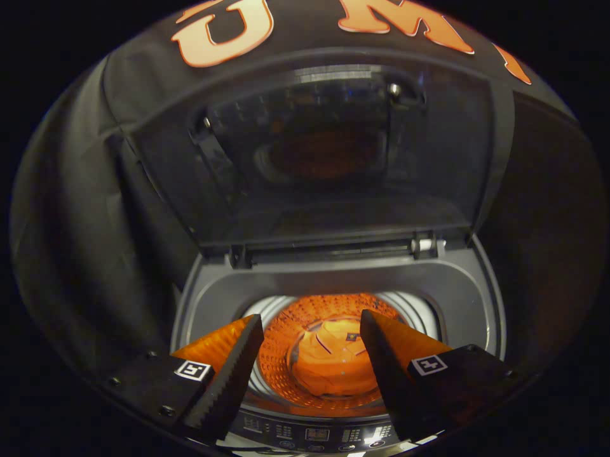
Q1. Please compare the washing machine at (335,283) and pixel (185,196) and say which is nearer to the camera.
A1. pixel (185,196)

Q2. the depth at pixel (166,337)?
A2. ~47.4 cm

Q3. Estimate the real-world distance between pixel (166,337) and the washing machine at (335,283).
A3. ~63.2 cm

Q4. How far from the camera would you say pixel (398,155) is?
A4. ~15.9 cm

